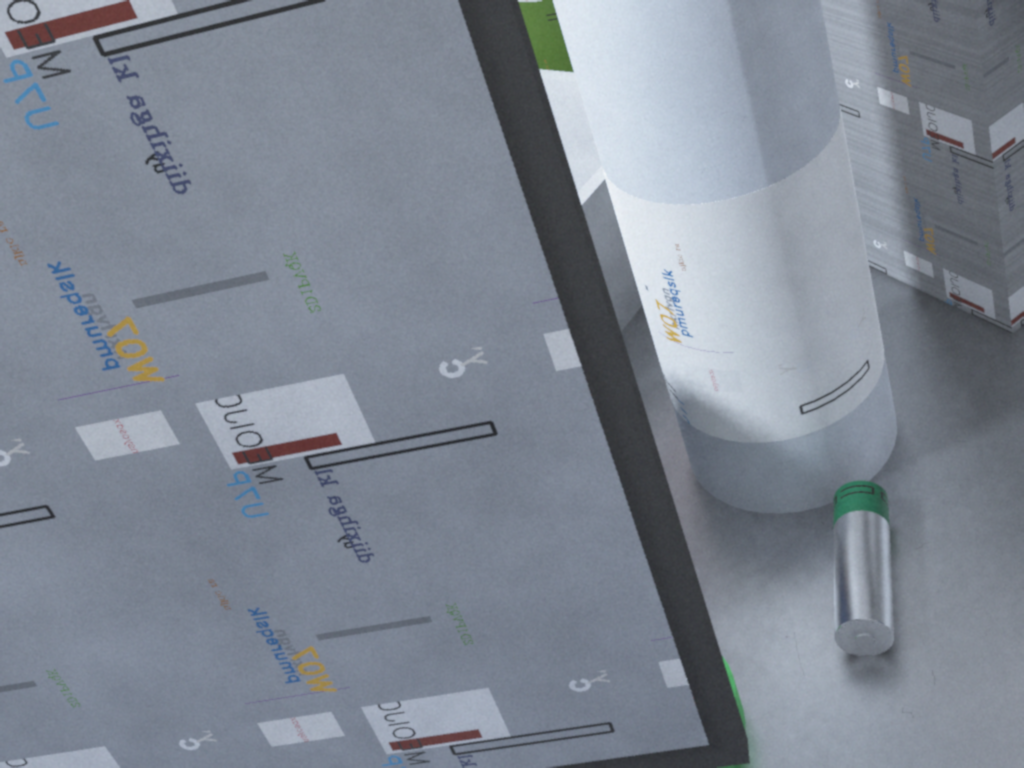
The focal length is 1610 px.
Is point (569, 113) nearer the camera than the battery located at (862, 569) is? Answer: nope
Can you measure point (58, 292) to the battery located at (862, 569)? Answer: 347 mm
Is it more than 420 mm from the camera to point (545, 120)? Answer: nope
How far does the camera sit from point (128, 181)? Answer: 318 mm
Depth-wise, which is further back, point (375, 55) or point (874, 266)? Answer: point (874, 266)
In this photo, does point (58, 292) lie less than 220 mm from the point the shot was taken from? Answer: nope
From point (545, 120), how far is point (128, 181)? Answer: 84 mm
